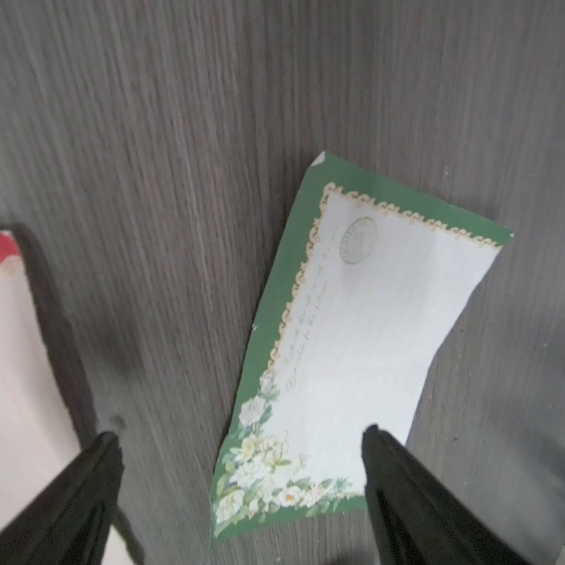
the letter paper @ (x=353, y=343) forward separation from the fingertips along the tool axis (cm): 5.1
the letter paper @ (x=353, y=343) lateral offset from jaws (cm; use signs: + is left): -5.2
